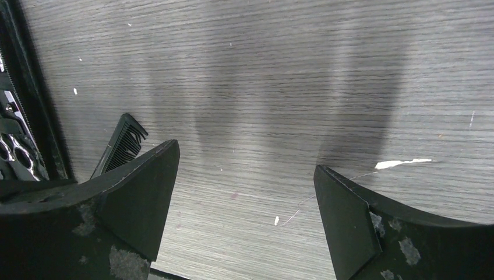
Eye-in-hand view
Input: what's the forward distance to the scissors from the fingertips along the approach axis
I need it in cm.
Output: Approximately 6.5 cm.
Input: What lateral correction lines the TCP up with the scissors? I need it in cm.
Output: Left 22.9 cm.
